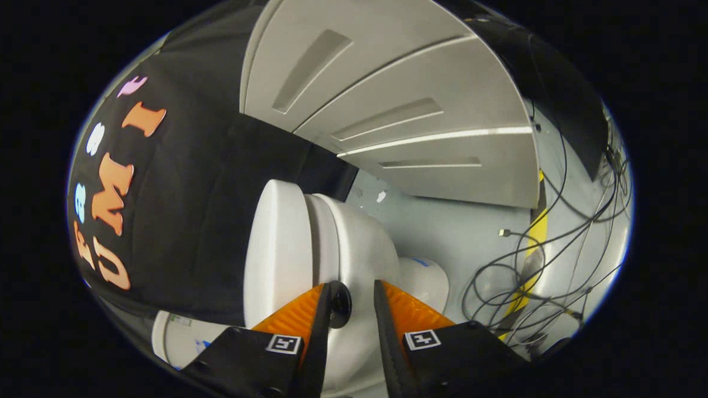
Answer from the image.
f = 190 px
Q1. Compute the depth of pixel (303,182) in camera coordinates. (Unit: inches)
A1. 38.5 in, roughly.

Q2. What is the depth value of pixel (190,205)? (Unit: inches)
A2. It's about 25.6 in away.

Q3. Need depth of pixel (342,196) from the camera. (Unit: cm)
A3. Maybe 114.1 cm.

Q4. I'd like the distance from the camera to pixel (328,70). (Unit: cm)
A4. Approximately 16.3 cm.

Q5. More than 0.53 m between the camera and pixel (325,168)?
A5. yes

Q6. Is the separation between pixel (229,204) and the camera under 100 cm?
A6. yes

